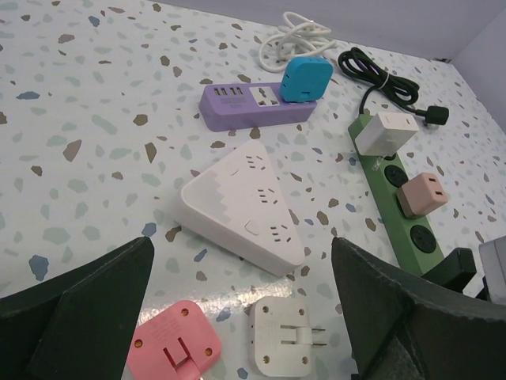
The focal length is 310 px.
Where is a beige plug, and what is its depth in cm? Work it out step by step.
Location: (421, 194)
Opposite edges: (411, 180), (430, 212)
Apparent span = √((430 − 411)² + (212 − 180)²) = 37 px
Physical span ≈ 4.3 cm
Depth = focal length × physical span ÷ apparent span = 310 × 4.3 ÷ 37 = 36.0 cm
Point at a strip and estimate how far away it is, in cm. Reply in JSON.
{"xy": [241, 203], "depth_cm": 29.1}
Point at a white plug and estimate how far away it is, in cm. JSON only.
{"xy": [283, 336], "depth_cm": 26.6}
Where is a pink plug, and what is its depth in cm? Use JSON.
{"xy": [174, 348], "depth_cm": 23.2}
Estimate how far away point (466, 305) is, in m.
0.068
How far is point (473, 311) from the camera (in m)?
0.062
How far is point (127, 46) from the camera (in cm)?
39.8
